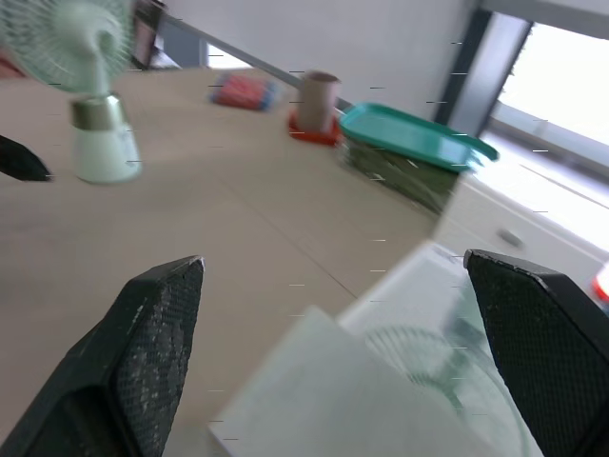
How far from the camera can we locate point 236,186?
510 millimetres

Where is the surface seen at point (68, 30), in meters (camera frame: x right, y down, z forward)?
(-0.250, -0.210, 0.395)

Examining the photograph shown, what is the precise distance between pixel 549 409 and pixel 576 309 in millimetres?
20

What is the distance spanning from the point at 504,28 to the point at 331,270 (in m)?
0.638

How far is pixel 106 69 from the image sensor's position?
43.5cm

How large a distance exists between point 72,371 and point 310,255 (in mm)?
372

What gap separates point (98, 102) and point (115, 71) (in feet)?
0.139

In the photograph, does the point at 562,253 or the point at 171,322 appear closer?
the point at 171,322

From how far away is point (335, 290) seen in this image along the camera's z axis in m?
0.388

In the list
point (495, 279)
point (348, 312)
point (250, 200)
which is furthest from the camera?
point (250, 200)

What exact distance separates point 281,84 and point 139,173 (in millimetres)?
493

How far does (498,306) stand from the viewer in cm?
8.6

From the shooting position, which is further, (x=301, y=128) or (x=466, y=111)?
(x=466, y=111)

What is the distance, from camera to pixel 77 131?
458mm

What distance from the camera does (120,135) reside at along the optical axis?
470mm

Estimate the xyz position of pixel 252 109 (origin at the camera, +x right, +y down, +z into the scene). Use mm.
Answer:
(-103, -237, 738)

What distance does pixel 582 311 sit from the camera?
6.5 cm

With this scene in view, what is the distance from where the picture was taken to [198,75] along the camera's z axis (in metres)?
0.827

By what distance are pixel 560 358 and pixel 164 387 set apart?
7.3cm

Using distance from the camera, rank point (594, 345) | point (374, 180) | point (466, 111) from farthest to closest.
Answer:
point (466, 111)
point (374, 180)
point (594, 345)

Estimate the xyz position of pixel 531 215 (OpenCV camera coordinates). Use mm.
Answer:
(228, -14, 375)

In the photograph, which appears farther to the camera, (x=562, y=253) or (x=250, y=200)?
(x=250, y=200)

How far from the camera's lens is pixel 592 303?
0.221 ft
